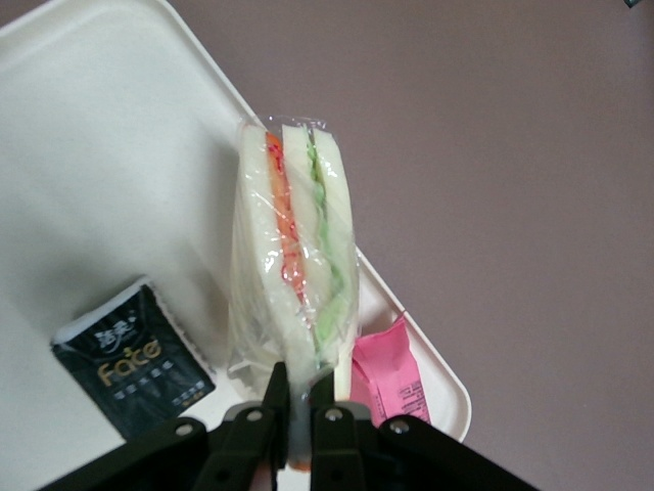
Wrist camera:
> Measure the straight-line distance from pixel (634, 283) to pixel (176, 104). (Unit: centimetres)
43 centimetres
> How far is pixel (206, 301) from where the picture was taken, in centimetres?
24 centimetres
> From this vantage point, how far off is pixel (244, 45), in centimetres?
25 centimetres
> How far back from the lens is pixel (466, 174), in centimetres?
31 centimetres
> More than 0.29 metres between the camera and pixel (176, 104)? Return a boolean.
False
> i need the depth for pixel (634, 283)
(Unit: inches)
15 inches
